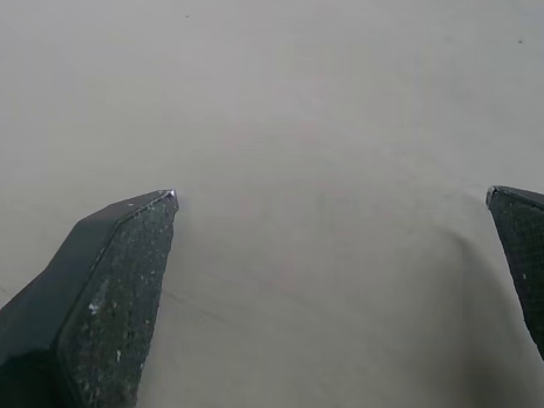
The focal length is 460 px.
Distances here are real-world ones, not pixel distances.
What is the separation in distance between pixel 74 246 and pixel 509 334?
0.272 ft

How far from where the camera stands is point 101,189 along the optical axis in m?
0.113

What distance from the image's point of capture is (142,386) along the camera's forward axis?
0.280ft

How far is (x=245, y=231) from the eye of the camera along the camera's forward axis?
0.353 ft

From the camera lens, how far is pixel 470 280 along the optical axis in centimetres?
10.2

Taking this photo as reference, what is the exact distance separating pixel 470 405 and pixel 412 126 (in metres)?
0.079

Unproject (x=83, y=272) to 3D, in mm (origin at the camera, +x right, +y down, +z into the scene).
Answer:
(-25, 9, 65)

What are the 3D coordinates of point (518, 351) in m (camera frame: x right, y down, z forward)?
(0.049, 0.030, 0.090)

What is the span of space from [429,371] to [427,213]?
40mm

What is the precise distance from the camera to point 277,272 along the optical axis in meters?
0.102

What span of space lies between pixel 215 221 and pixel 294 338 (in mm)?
33

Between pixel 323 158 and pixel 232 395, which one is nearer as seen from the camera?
pixel 232 395

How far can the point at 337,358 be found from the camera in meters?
0.090

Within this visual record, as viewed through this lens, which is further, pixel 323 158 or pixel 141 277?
pixel 323 158

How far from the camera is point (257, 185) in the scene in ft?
0.384

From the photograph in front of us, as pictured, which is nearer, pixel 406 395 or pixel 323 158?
pixel 406 395

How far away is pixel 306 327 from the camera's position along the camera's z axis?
94mm

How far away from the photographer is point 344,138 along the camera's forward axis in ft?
0.429

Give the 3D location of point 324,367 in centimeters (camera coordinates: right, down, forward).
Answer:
(1.0, 3.1, 8.9)

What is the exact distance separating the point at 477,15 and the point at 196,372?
0.179 metres
